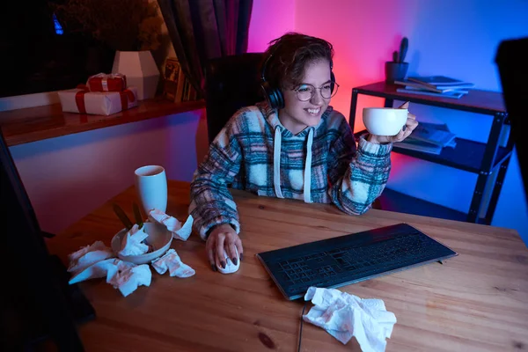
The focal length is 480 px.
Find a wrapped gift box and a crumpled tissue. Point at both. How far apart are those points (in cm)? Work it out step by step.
Wrapped gift box: at (98, 101), depth ≈ 170.4 cm
Crumpled tissue: at (117, 275), depth ≈ 99.6 cm
Offset across the image ≈ 54.7 cm
Depth offset = 170.4 - 99.6 = 70.8 cm
Total distance = √(offset across the image² + depth offset²) = √(54.7² + 70.8²) = 89.5 cm
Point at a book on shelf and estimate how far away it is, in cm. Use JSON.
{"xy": [433, 93], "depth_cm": 190.1}
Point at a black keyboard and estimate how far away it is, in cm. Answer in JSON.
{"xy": [350, 259], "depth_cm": 105.5}
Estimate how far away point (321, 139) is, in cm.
140.5
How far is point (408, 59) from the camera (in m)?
2.225
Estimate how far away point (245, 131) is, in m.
1.385
